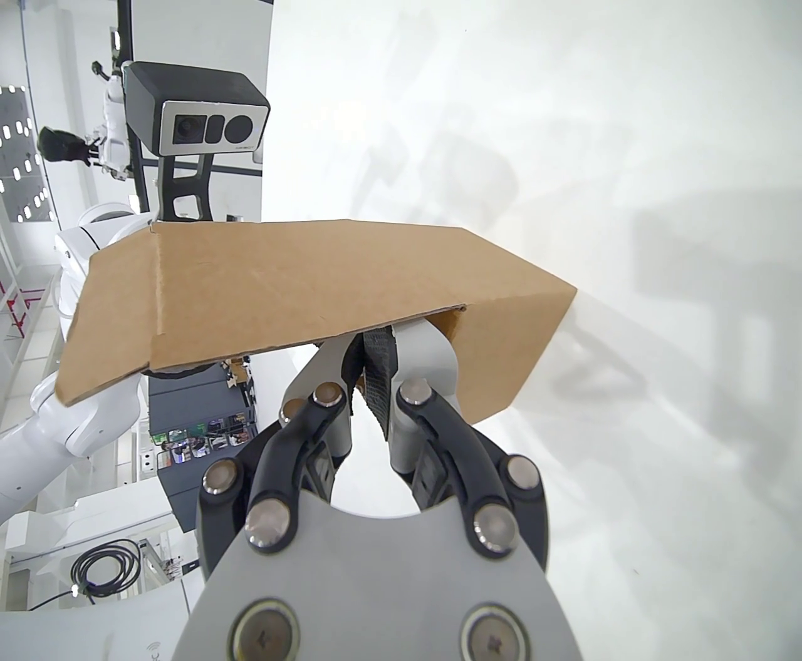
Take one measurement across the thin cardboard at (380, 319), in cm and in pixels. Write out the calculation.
Physical size ≈ 17.6 cm
Endpoints: (78, 306), (556, 327)
Size in pixels = √((556 − 78)² + (327 − 306)²) = 478 px
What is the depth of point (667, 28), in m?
0.092
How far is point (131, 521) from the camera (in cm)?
420.7
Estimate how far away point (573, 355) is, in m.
0.143
